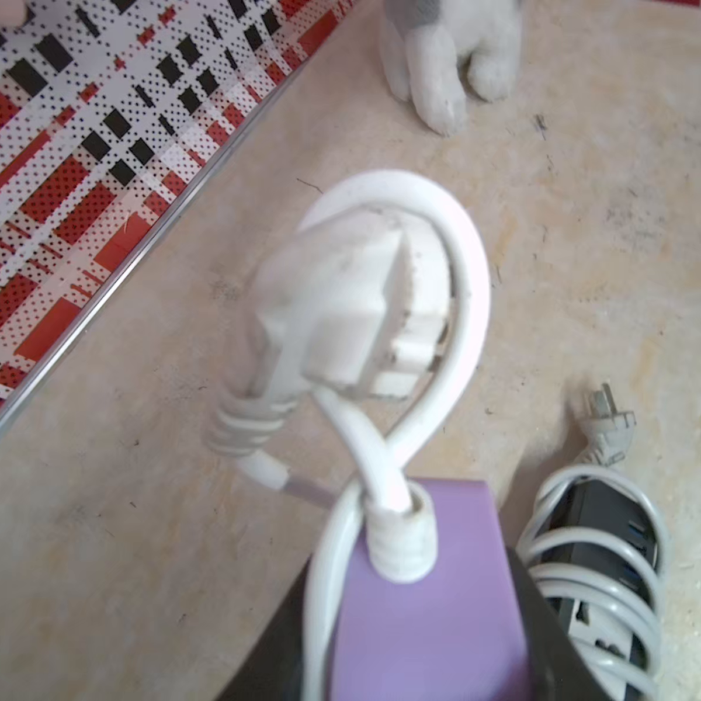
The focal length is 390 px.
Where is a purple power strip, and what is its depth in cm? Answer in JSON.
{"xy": [429, 641], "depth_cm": 6.3}
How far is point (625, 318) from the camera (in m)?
0.313
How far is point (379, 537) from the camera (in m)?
0.070
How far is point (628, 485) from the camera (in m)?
0.233
